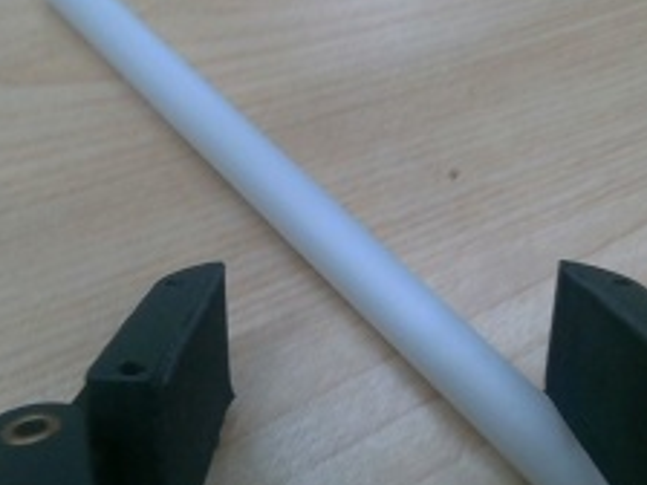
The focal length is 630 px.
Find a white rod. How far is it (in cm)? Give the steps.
Position in the image: (478, 379)
Endpoints: (362, 310), (404, 265)
Size in the image = √((404 - 362)² + (310 - 265)²) = 62 px
Physical size ≈ 1.1 cm
Distance from the camera = focal length · physical size / size in the image = 630 · 1.1 / 62 = 11.2 cm
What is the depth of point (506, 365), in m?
0.102
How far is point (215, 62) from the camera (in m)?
0.150
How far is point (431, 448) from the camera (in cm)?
11.0
